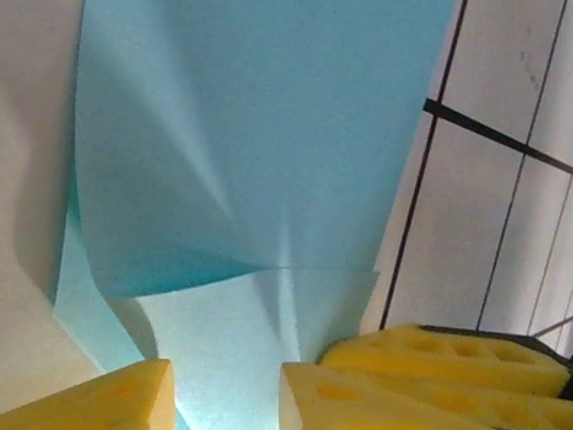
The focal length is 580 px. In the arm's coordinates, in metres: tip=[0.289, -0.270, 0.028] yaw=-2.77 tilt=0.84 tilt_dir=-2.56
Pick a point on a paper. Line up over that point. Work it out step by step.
Paper: at (263, 89)
Where the gripper would land: (151, 345)
Gap right in the image ≈ 0.029 m
Gap up in the image ≈ 0.044 m
Image right, in the arm's axes = (cos(yaw), sin(yaw)) = (cos(-2.77), sin(-2.77)) = (-0.932, -0.363)
Image up, in the arm's axes = (-sin(yaw), cos(yaw)) = (0.363, -0.932)
Move = gap right · image right + gap up · image up = 0.029 · (-0.932, -0.363) + 0.044 · (0.363, -0.932) = (-0.011, -0.052) m
Goal = tip + move = (0.289, -0.270) + (-0.011, -0.052) = (0.278, -0.322) m
Distance to move = √((-0.011)² + (-0.052)²) = 0.053 m
Lined up to begin with (within 0.02 m)? 0.053 ≥ 0.02, so no
